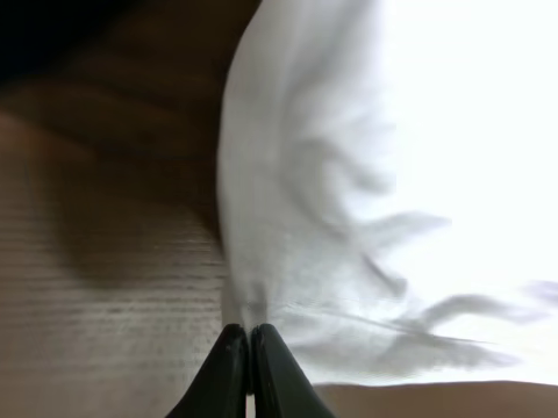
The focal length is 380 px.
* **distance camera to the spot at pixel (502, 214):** 6.3 inches.
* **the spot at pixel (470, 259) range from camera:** 6.3 inches.
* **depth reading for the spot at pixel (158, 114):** 4.5 inches.
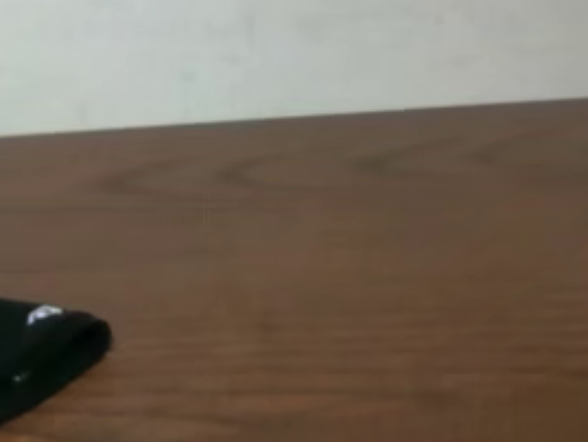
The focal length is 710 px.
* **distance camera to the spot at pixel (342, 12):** 23.2 inches.
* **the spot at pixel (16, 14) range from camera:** 21.4 inches.
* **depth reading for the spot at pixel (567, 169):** 21.5 inches.
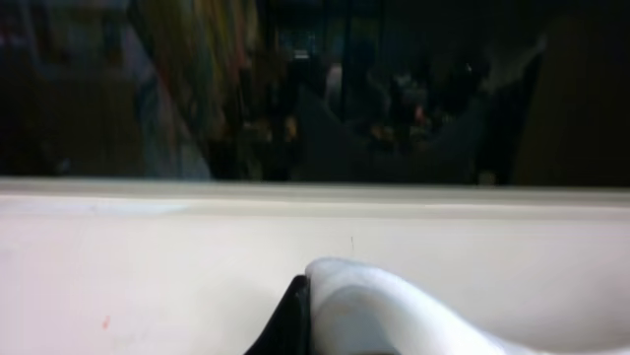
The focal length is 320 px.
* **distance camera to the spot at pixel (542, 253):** 19.1 inches.
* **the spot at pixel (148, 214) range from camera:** 16.8 inches.
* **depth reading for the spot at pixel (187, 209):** 16.9 inches.
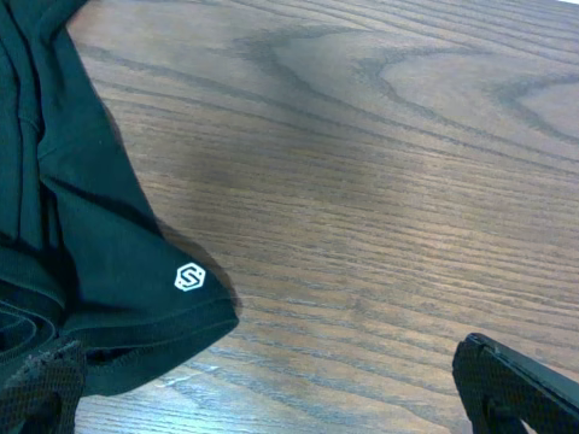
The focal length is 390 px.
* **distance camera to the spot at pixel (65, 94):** 10.1 inches.
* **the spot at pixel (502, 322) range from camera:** 10.7 inches.
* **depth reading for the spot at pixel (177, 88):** 11.1 inches.
